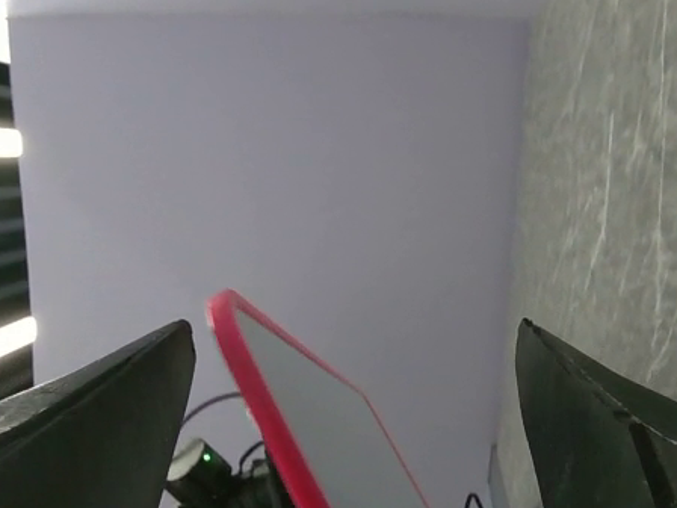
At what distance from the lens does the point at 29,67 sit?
1028mm

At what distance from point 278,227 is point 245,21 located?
33.8 cm

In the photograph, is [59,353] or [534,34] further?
[59,353]

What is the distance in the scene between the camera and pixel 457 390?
1013mm

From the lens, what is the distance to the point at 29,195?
1.07 meters

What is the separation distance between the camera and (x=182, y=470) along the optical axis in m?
0.67

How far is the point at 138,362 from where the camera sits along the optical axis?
0.12 meters

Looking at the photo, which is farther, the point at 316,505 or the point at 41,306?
the point at 41,306

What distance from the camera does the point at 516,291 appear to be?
2.936 ft

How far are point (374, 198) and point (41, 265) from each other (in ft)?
1.99

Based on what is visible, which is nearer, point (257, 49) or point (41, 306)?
point (257, 49)

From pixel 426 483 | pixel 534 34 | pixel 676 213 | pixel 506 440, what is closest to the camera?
pixel 676 213

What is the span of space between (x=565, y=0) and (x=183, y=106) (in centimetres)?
62.6

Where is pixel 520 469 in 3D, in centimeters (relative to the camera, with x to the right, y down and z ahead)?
(24.3, 28.7, 77.3)

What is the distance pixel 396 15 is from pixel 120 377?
3.049ft

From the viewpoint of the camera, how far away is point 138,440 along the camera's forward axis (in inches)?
4.50

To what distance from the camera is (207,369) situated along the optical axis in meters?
1.05

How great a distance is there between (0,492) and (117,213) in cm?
103.6

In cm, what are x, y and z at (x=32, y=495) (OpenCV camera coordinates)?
(-4.1, 3.2, 8.1)

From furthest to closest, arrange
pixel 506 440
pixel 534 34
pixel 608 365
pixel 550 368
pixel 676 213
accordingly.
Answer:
pixel 506 440
pixel 534 34
pixel 608 365
pixel 676 213
pixel 550 368

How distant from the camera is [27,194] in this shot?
106.7cm

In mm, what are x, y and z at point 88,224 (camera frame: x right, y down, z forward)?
(-434, -51, 1057)

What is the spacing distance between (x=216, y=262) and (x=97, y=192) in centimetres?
23.8
